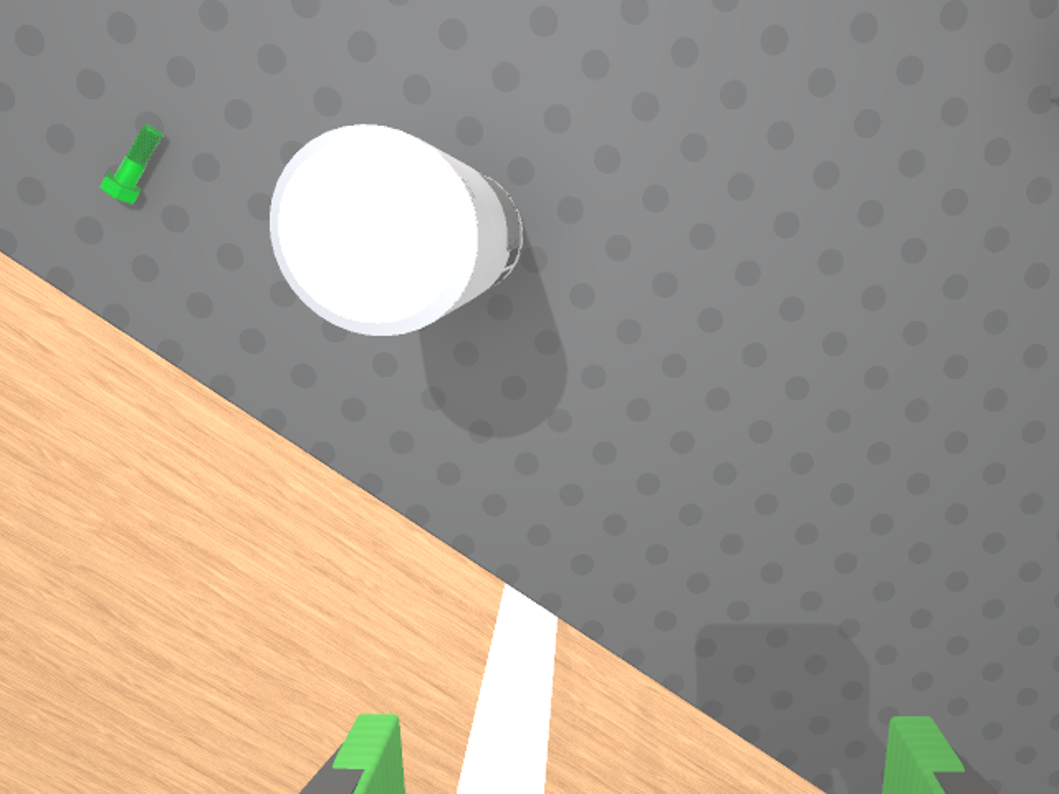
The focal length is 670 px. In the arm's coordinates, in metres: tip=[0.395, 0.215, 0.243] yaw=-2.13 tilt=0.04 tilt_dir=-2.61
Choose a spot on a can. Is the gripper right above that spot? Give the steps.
Can: pixel (389, 230)
Spot straight below the gripper: (608, 434)
Offset right in the image ≈ -0.059 m
Offset up in the image ≈ 0.095 m
Image right, in the arm's axes = (cos(yaw), sin(yaw)) = (cos(-2.13), sin(-2.13)) = (-0.531, -0.848)
Image up, in the arm's axes = (-sin(yaw), cos(yaw)) = (0.848, -0.531)
Move = offset right × image right + offset up × image up = -0.059 × (-0.531, -0.848) + 0.095 × (0.848, -0.531) = (0.112, 0.000) m
Goal = tip + move = (0.395, 0.215) + (0.112, 0.000) = (0.507, 0.215) m
Distance to move = √(0.112² + 0.000²) = 0.112 m
Lined up (within 0.02 m)? 0.112 ≥ 0.02, so no
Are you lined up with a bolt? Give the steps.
Bolt: pixel (133, 166)
Spot straight below the gripper: (608, 434)
Offset right in the image ≈ -0.198 m
Offset up in the image ≈ 0.123 m
Image right, in the arm's axes = (cos(yaw), sin(yaw)) = (cos(-2.13), sin(-2.13)) = (-0.531, -0.848)
Image up, in the arm's axes = (-sin(yaw), cos(yaw)) = (0.848, -0.531)
Move = offset right × image right + offset up × image up = -0.198 × (-0.531, -0.848) + 0.123 × (0.848, -0.531) = (0.209, 0.103) m
Goal = tip + move = (0.395, 0.215) + (0.209, 0.103) = (0.604, 0.318) m
Distance to move = √(0.209² + 0.103²) = 0.233 m
Lined up (within 0.02 m)? 0.233 ≥ 0.02, so no
